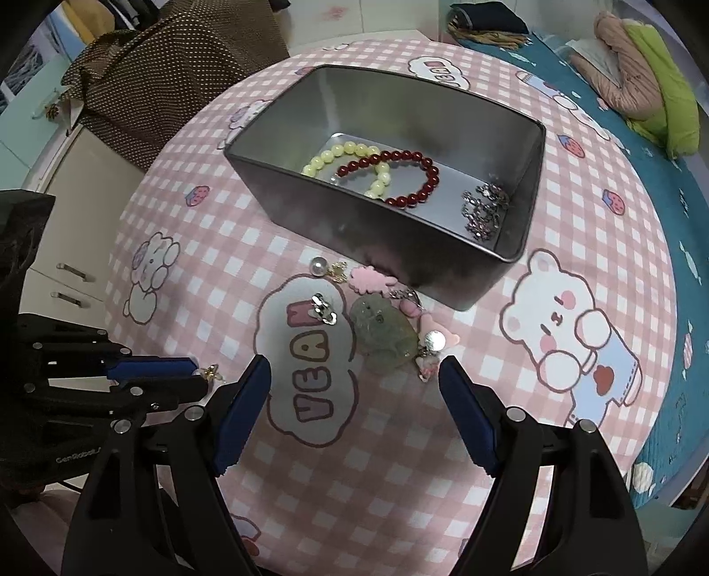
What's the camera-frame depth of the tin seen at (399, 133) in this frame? 166 millimeters
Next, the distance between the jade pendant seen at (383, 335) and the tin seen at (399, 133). 134 millimeters
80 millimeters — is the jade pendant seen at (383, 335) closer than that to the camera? no
